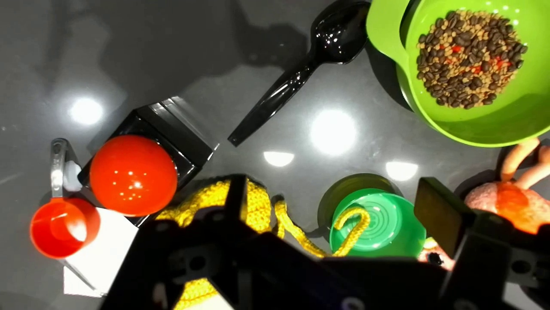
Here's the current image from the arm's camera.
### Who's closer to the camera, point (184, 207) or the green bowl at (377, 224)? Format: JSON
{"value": "point (184, 207)"}

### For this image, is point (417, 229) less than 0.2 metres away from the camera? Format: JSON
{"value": false}

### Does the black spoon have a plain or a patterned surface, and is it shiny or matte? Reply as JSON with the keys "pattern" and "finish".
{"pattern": "plain", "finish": "shiny"}

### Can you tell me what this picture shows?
A dark gripper reaches over a shiny grey surface holding kitchen items and odds and ends, including a black spoon, green bowls, a red round object, an orange-red measuring cup, and something yellow and knitted.

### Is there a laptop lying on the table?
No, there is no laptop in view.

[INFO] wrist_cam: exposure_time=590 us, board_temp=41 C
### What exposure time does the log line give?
590 us

